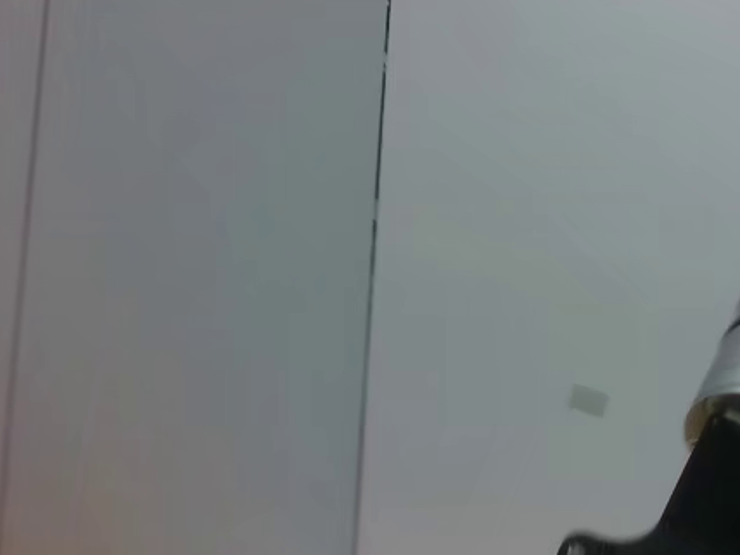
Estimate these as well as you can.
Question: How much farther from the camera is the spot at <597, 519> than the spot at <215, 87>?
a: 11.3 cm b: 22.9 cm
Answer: a

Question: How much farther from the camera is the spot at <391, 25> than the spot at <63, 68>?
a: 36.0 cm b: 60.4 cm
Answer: a

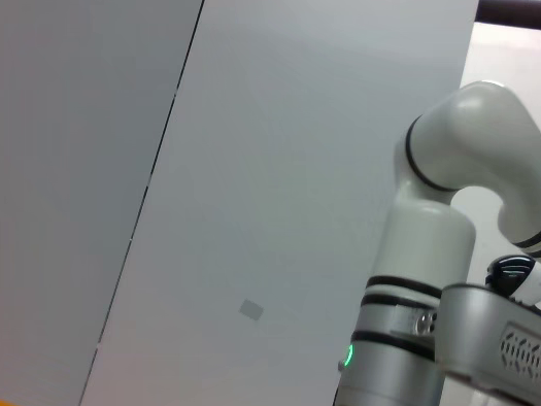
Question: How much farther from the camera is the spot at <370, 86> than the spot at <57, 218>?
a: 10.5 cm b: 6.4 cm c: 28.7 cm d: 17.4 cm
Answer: d

